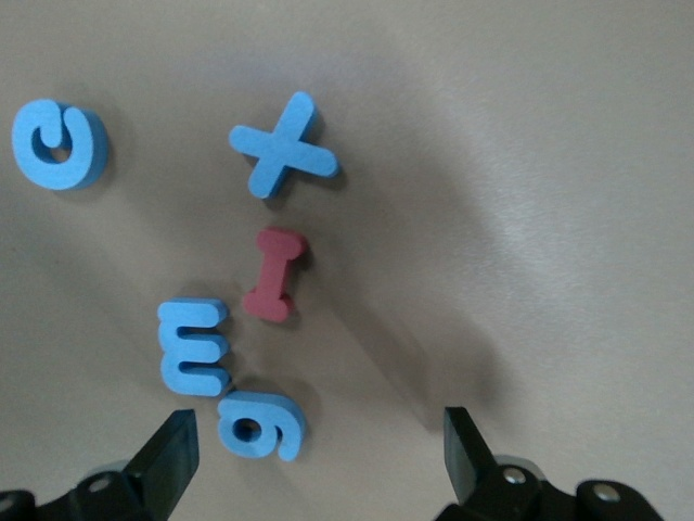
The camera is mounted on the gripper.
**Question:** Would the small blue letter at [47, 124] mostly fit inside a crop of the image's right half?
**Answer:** no

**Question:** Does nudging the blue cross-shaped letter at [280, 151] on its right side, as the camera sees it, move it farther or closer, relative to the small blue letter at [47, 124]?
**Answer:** closer

